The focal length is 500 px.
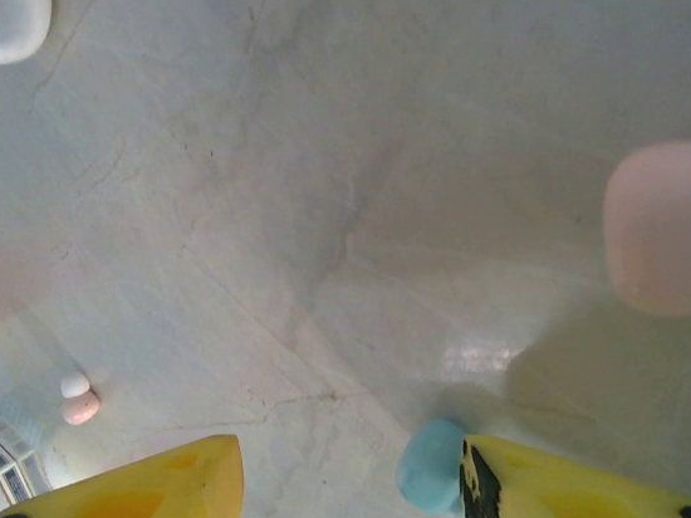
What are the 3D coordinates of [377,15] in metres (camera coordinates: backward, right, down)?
(-0.078, 0.005, -0.038)

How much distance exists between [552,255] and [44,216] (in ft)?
0.593

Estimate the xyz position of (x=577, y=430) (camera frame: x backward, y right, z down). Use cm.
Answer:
(-8.8, 4.2, 3.1)

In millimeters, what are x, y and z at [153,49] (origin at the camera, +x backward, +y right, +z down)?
(-111, -43, -47)

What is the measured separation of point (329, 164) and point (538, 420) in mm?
63

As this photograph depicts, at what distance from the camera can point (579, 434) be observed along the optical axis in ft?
0.290

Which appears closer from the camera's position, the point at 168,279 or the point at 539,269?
the point at 539,269

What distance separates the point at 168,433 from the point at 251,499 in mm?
47

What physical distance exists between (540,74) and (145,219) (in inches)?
4.49

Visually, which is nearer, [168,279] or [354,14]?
[354,14]

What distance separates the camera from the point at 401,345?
0.105 metres

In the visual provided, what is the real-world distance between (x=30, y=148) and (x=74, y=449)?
0.222 metres

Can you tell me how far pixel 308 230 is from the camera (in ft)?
0.350

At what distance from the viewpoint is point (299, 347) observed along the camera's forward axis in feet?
0.412

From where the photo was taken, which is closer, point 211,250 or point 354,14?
point 354,14

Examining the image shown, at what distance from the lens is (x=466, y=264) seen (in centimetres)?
8.8

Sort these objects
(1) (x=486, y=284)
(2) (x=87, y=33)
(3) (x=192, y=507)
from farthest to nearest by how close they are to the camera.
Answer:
1. (2) (x=87, y=33)
2. (1) (x=486, y=284)
3. (3) (x=192, y=507)

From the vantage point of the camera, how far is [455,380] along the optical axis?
3.94 inches

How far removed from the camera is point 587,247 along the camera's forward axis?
0.074m

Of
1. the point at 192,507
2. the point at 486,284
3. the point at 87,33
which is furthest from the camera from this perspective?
the point at 87,33

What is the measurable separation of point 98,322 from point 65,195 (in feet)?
0.183

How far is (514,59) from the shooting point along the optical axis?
70 millimetres

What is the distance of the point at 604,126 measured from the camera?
67 mm
